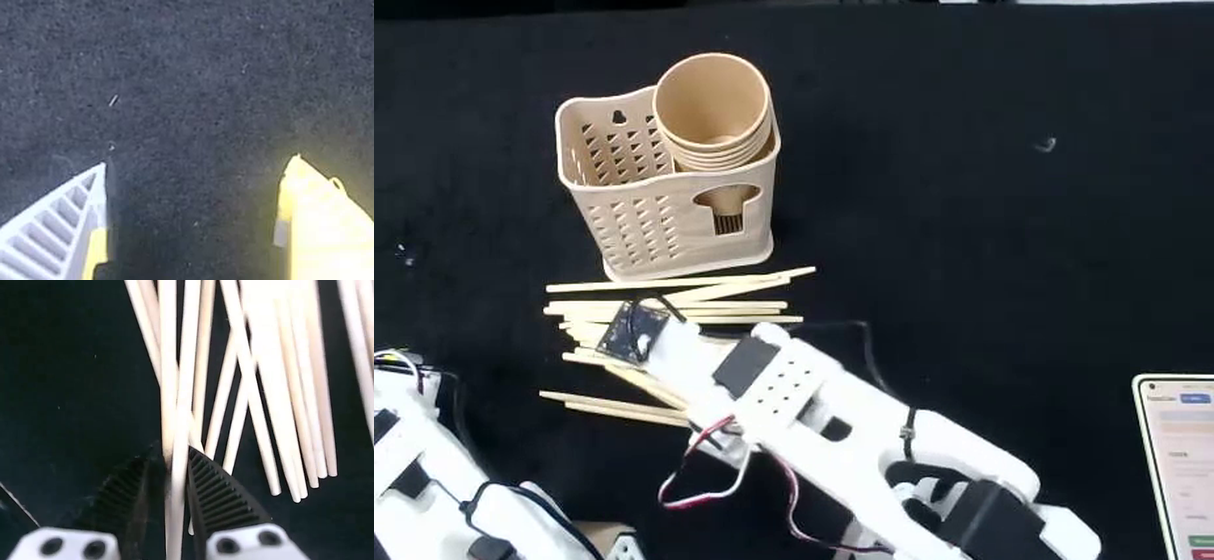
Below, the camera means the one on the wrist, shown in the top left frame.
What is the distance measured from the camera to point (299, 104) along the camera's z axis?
0.540ft

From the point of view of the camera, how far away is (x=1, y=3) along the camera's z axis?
138 millimetres

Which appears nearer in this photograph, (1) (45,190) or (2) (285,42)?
(1) (45,190)

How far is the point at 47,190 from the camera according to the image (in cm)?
14.2

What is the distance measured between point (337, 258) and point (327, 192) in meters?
0.021

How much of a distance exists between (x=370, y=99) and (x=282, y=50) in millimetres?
31

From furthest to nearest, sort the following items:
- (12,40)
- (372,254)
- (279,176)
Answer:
(279,176) > (12,40) > (372,254)

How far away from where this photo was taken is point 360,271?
0.323ft

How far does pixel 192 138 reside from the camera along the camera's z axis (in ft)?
0.506

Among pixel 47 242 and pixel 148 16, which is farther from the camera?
pixel 148 16

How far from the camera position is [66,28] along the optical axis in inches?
5.63

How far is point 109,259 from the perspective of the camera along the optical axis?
0.485 ft

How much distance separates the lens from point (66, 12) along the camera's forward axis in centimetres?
14.3

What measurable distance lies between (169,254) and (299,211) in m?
0.049

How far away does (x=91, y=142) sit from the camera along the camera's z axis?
14.6 cm

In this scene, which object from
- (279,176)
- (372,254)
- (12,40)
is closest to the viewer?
(372,254)

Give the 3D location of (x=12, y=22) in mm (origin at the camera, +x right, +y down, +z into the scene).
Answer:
(-41, -28, 139)

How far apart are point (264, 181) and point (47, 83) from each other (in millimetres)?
62

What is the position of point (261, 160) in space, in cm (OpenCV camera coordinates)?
(2.0, 0.6, 16.1)

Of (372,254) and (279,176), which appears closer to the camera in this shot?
(372,254)

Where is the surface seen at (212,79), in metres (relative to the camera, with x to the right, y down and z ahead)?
(0.007, -0.016, 0.156)

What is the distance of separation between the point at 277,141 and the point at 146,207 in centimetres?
4.0

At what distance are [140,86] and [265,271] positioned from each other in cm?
5.9
